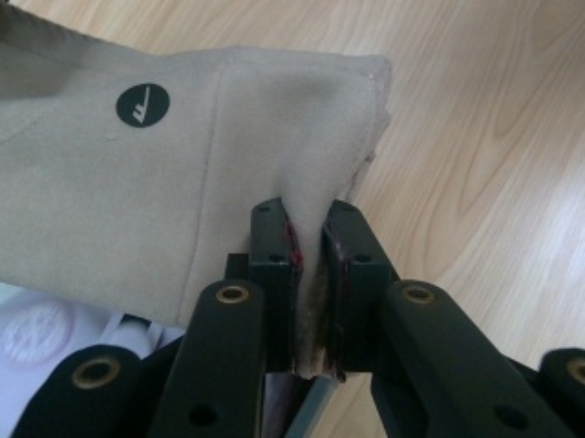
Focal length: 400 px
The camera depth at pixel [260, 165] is 13 cm.
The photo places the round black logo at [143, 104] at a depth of 14 cm.
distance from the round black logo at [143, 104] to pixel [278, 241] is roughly 9 cm
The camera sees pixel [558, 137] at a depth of 22 cm.
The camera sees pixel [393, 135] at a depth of 24 cm.
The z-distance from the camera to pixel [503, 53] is 24 cm.
